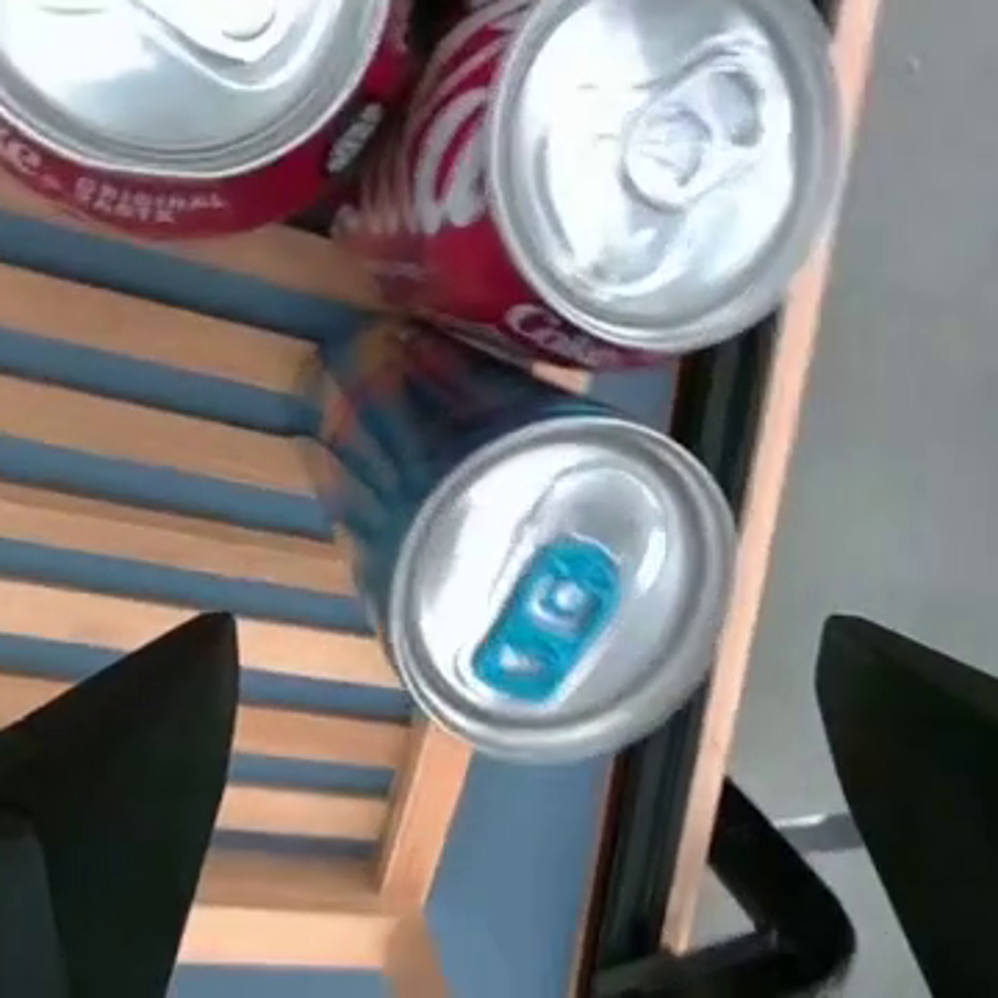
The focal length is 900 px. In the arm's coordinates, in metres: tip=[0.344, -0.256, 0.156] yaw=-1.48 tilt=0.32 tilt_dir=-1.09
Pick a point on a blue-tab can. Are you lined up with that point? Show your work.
Blue-tab can: at (533, 522)
Going straight down, the gripper lands at: (490, 610)
Gap right in the picture: about 0.006 m
Gap up in the picture: about 0.011 m
Picture right, in the arm's axes = (cos(yaw), sin(yaw)) = (cos(-1.48), sin(-1.48)) = (0.091, -0.996)
Picture up, in the arm's axes = (-sin(yaw), cos(yaw)) = (0.996, 0.091)
Move = gap right * picture right + gap up * picture up = 0.006 * (0.091, -0.996) + 0.011 * (0.996, 0.091) = (0.012, -0.005) m
Goal = tip + move = (0.344, -0.256) + (0.012, -0.005) = (0.356, -0.261) m
Distance to move = sqrt(0.012^2 + (-0.005)^2) = 0.013 m
Lined up (within 0.02 m)? 0.013 < 0.02, so yes
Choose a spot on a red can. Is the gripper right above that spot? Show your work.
Red can: at (181, 112)
Going straight down, the gripper lands at: (490, 610)
Gap right in the picture: about -0.036 m
Gap up in the picture: about 0.064 m
Picture right, in the arm's axes = (cos(yaw), sin(yaw)) = (cos(-1.48), sin(-1.48)) = (0.091, -0.996)
Picture up, in the arm's axes = (-sin(yaw), cos(yaw)) = (0.996, 0.091)
Move = gap right * picture right + gap up * picture up = -0.036 * (0.091, -0.996) + 0.064 * (0.996, 0.091) = (0.060, 0.042) m
Goal = tip + move = (0.344, -0.256) + (0.060, 0.042) = (0.404, -0.214) m
Distance to move = sqrt(0.060^2 + 0.042^2) = 0.073 m
Lined up (within 0.02 m)? 0.073 >= 0.02, so no
